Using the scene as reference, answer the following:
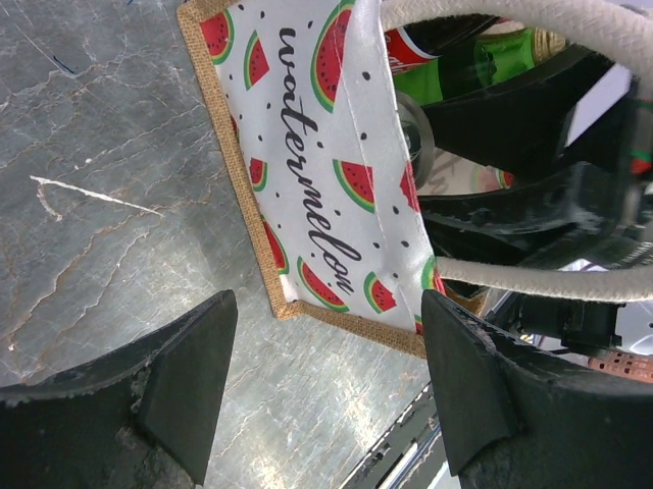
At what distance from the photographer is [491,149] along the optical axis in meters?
0.221

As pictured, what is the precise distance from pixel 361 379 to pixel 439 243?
230mm

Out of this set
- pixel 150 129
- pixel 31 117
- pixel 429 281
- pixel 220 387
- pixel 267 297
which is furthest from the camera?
pixel 267 297

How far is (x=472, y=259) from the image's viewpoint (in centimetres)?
18.6

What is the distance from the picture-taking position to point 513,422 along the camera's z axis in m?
0.071

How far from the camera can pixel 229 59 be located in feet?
0.774

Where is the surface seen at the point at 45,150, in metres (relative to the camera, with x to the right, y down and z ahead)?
(-0.150, -0.049, 0.206)

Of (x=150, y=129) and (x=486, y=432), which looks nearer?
(x=486, y=432)

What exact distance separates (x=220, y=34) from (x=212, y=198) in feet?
0.332

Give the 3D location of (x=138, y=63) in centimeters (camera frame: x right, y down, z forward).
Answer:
(-11.5, -10.7, 23.3)

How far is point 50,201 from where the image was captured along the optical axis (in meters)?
0.209

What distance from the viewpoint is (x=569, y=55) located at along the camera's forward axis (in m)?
0.175

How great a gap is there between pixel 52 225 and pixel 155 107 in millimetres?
90

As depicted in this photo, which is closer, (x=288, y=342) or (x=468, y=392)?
(x=468, y=392)

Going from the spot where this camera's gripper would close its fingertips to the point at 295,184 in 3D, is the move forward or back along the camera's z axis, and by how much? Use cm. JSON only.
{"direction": "forward", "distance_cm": 7.8}

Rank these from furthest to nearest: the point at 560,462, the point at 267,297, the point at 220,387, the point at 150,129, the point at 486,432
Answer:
the point at 267,297 > the point at 150,129 > the point at 220,387 > the point at 486,432 > the point at 560,462

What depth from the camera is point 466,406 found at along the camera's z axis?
0.316 ft

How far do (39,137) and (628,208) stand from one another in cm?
26.0

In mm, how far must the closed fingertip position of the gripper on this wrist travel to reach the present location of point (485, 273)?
70

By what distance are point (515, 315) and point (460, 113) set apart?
0.459 meters

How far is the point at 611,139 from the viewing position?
140 millimetres

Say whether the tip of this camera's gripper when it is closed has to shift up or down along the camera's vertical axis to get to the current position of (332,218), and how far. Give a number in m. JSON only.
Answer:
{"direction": "up", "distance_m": 0.033}

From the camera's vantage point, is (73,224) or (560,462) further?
(73,224)

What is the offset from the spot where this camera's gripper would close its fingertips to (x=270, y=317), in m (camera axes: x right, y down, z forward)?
(-0.045, 0.038, 0.158)

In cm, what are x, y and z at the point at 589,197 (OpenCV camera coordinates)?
(7.9, -1.4, 12.2)

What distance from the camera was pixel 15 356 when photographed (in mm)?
202

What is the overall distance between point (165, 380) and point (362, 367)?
0.316m
